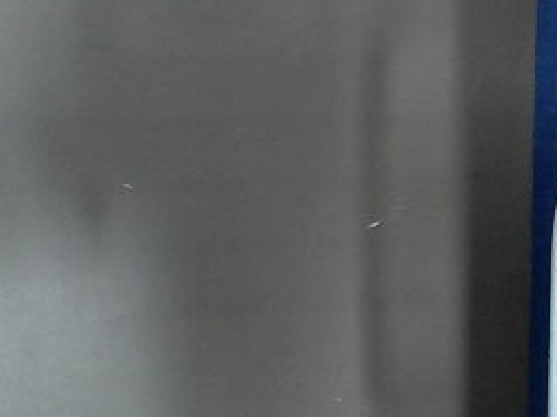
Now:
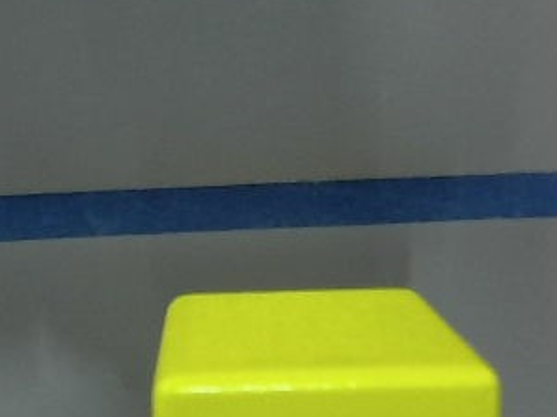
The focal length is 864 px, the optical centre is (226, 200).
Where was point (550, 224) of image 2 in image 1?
out of view
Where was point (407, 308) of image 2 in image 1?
out of view
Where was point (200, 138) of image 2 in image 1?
out of view
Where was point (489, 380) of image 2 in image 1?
out of view
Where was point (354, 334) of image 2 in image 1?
out of view
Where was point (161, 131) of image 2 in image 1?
out of view
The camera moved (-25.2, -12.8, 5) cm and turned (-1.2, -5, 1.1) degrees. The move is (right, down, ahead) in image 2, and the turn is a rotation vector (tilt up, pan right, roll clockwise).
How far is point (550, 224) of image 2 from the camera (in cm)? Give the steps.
In image 1: out of view, so can't triangulate
Depth by eye ≈ 19.3 cm
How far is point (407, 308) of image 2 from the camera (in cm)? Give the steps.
In image 1: out of view, so can't triangulate
Depth by eye ≈ 14.8 cm
